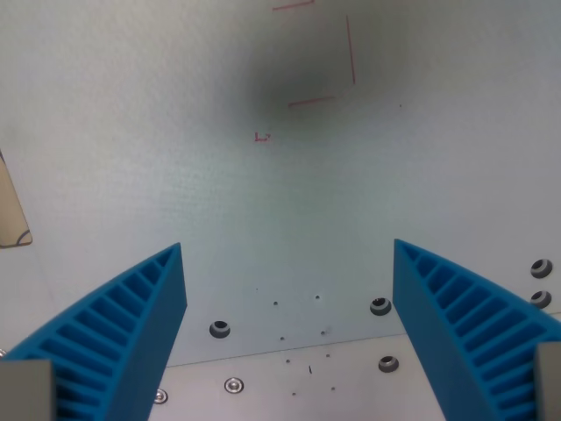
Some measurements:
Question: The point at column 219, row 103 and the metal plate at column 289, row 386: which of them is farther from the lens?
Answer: It would be the metal plate at column 289, row 386.

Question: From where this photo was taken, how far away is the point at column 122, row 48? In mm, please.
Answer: Close to 303 millimeters.

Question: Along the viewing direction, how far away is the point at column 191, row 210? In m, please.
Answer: Approximately 0.345 meters.

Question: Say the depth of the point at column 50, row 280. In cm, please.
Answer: It's 36.2 centimeters away.

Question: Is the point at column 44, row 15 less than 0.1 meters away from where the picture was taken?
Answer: no

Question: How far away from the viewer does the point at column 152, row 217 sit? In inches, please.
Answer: Somewhere near 13.6 inches.

